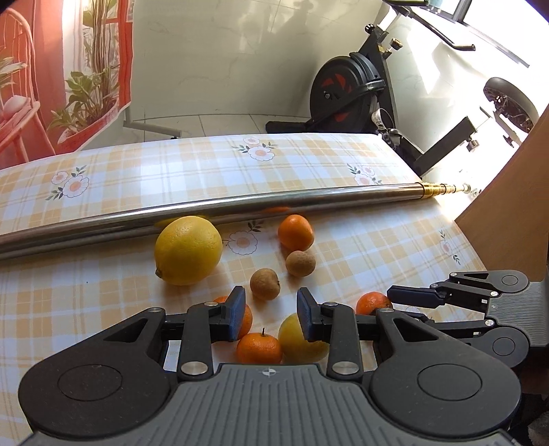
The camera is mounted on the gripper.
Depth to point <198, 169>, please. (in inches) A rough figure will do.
13
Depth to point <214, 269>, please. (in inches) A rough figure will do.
10
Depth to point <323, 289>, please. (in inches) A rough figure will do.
10
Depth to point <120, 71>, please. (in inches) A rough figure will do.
29
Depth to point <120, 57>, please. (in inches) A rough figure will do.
27
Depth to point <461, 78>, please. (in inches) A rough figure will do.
28
